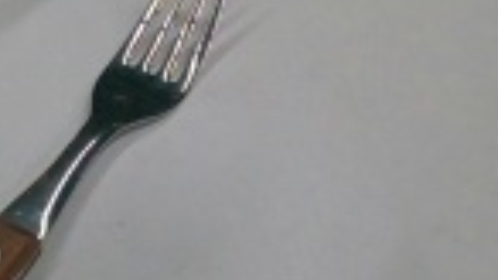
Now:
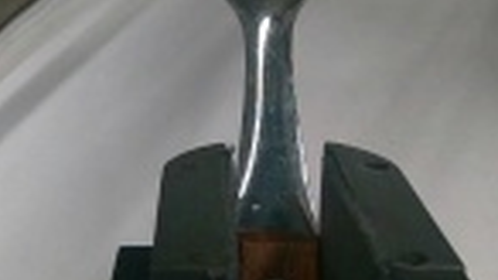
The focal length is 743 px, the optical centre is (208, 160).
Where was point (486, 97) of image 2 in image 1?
out of view
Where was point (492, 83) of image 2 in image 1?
out of view
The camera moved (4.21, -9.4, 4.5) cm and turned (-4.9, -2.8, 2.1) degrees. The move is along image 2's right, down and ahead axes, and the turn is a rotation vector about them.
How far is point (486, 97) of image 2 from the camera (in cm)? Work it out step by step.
In image 1: out of view, so can't triangulate
Estimated depth ~ 22.6 cm
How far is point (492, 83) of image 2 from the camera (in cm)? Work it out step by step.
In image 1: out of view, so can't triangulate
Estimated depth ~ 22.9 cm
